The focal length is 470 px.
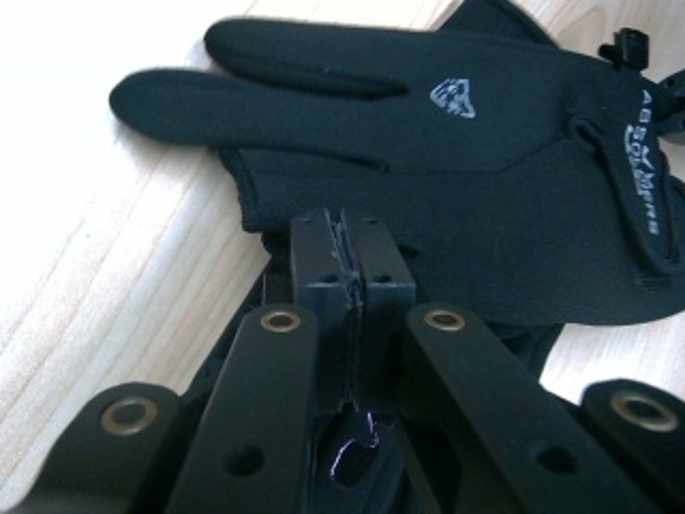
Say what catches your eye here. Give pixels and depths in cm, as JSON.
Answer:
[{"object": "glove", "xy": [446, 161], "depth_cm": 14.1}]

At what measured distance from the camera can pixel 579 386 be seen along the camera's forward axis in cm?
17.8

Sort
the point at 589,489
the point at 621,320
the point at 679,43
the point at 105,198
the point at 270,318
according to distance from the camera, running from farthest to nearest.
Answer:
the point at 679,43 > the point at 621,320 > the point at 105,198 > the point at 270,318 > the point at 589,489

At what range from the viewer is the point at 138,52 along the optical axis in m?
0.14

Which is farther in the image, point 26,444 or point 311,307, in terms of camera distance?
point 26,444

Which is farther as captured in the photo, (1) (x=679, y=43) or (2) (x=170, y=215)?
(1) (x=679, y=43)

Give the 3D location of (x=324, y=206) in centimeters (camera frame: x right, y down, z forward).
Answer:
(-0.5, -1.3, 12.5)

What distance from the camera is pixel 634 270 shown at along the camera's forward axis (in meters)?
0.16

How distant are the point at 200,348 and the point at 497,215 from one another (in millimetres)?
93

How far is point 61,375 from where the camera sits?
11.6 cm

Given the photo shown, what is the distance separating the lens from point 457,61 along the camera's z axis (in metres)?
0.15

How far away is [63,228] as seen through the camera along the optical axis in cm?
12.1

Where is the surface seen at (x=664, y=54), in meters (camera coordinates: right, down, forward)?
(0.146, -0.092, 0.224)

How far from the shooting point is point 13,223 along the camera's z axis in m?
0.12

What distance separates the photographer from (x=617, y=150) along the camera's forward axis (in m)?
0.17

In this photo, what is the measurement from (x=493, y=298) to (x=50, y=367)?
0.12 m

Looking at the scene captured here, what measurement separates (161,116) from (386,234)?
7.0 centimetres

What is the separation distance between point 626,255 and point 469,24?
98 millimetres
